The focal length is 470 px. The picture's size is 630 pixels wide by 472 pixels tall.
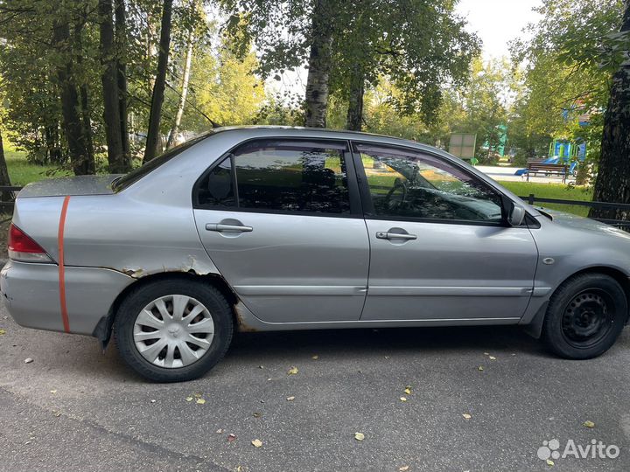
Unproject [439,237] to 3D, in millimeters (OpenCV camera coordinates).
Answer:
(910, 10, 3453)

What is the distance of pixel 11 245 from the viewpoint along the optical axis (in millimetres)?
2975

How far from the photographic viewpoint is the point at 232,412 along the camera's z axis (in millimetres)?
2939

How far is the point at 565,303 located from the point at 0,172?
26.1 feet

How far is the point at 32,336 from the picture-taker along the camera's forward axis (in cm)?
397

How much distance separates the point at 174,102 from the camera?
1359 centimetres

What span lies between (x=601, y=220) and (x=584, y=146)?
29.3 feet

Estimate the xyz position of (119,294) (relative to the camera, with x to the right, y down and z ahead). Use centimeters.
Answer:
(-126, 38, 305)

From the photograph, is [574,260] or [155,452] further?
[574,260]

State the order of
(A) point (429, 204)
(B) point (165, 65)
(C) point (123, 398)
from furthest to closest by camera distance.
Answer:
(B) point (165, 65), (A) point (429, 204), (C) point (123, 398)

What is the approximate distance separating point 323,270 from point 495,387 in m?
1.49

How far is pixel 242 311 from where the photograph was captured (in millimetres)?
3305

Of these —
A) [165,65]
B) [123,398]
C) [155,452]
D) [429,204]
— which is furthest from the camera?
[165,65]

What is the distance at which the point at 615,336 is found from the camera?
388 cm

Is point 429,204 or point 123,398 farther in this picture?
point 429,204

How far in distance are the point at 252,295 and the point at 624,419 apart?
2537 millimetres

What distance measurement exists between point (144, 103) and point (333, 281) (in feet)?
31.1

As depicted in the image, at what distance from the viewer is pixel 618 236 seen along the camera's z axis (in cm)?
386

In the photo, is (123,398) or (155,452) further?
(123,398)

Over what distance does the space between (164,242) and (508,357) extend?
9.41ft

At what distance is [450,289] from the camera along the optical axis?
11.6 ft

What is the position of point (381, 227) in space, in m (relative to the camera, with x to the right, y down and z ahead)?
(0.48, -0.06, 3.37)

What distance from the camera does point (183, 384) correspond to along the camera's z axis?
326 centimetres
